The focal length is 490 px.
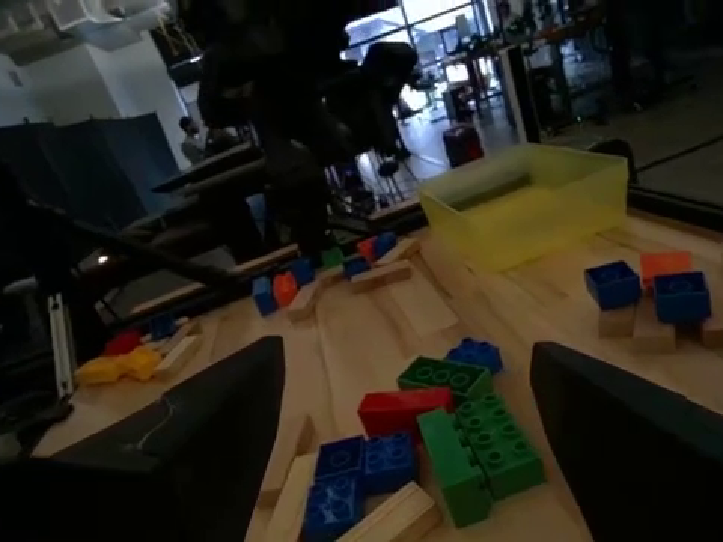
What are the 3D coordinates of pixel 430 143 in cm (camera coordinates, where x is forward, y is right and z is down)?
(393.0, 55.0, -101.7)

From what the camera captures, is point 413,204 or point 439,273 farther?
point 413,204

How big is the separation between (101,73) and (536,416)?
5.036 metres

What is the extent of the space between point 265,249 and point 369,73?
0.818m

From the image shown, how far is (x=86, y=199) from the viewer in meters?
4.180

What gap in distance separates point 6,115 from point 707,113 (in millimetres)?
5585

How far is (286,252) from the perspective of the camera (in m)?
0.826

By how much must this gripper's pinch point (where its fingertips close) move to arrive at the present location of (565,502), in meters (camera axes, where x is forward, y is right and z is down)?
(0.152, 0.098, 0.106)

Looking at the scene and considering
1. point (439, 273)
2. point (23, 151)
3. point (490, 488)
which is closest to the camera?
point (490, 488)

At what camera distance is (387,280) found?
0.603 meters

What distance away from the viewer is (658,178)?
2.804 metres

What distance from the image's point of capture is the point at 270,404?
0.095 metres

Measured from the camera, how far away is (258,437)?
0.289ft

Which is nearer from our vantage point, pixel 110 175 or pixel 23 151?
pixel 23 151

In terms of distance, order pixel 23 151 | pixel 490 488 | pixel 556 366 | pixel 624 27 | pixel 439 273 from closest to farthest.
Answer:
pixel 556 366 → pixel 490 488 → pixel 439 273 → pixel 23 151 → pixel 624 27

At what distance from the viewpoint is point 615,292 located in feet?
1.207

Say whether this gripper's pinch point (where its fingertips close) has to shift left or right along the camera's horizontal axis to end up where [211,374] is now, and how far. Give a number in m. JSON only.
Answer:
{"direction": "left", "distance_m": 0.038}

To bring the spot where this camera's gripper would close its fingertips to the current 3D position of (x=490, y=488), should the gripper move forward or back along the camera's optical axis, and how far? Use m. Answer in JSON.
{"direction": "forward", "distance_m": 0.164}

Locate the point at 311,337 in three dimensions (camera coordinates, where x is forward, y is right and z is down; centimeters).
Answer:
(54.3, -5.5, 7.4)

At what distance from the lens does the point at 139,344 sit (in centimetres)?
66.9

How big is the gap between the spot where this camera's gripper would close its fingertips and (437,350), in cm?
33.5

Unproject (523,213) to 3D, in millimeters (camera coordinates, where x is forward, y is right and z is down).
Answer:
(505, 167, -60)

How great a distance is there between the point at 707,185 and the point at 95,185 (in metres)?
4.465

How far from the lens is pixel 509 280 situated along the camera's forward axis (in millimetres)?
506

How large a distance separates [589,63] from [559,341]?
500.1 centimetres

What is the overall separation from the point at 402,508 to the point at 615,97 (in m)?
5.061

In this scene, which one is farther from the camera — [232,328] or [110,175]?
[110,175]
